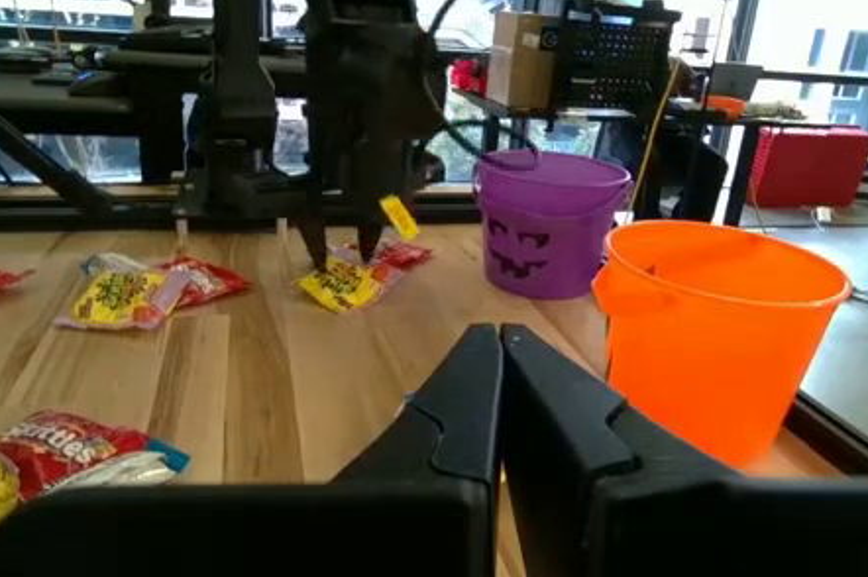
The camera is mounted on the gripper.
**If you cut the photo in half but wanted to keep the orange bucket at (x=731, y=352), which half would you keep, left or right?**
right

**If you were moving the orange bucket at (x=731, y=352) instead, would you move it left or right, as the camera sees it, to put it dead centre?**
left

